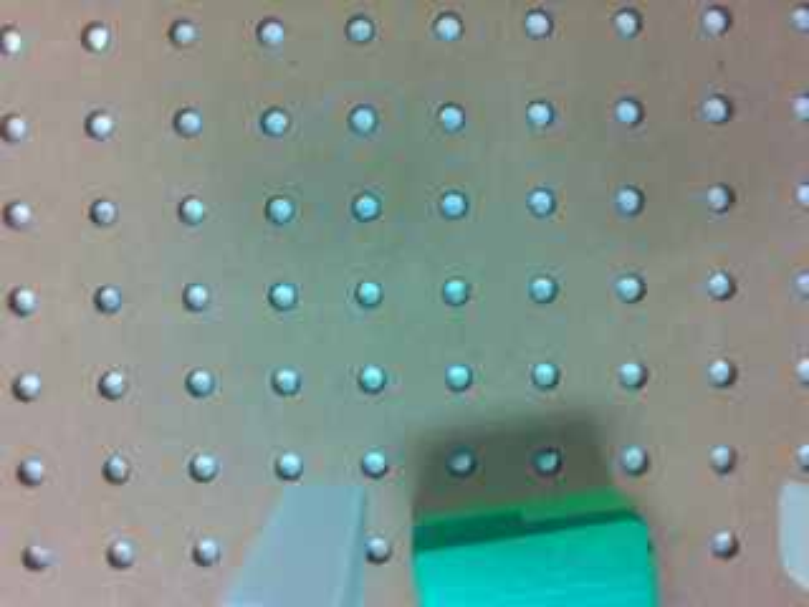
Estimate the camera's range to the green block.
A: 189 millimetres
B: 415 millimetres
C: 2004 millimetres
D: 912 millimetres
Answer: A: 189 millimetres
